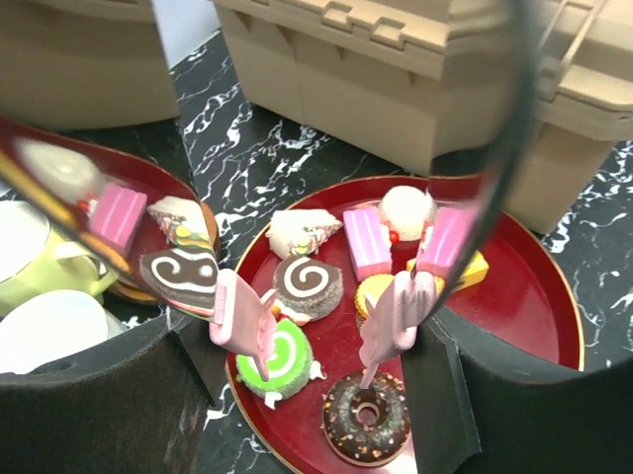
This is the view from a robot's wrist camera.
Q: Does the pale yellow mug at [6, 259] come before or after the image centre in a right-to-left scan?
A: after
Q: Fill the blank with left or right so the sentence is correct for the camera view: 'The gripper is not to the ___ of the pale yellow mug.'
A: left
